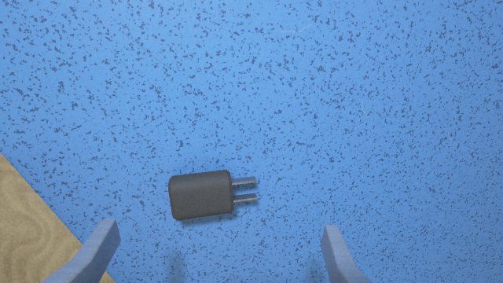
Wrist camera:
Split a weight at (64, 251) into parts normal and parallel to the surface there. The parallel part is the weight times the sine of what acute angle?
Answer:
90°
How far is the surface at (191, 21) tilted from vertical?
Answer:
90°
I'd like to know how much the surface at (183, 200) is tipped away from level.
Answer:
0°
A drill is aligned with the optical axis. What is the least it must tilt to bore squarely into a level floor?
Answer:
20°
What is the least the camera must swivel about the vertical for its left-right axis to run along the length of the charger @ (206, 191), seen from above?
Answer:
3°
